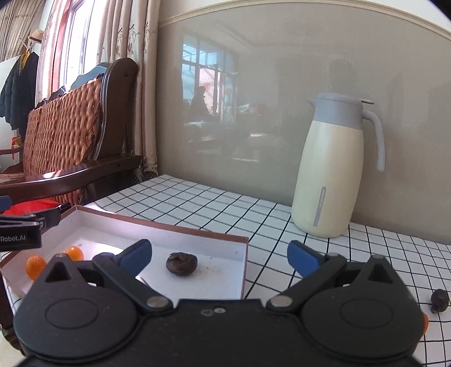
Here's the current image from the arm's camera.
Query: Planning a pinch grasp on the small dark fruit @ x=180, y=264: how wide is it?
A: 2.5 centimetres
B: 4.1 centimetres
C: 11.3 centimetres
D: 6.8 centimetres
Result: B: 4.1 centimetres
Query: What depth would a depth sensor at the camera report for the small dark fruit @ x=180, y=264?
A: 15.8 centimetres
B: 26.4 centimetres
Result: B: 26.4 centimetres
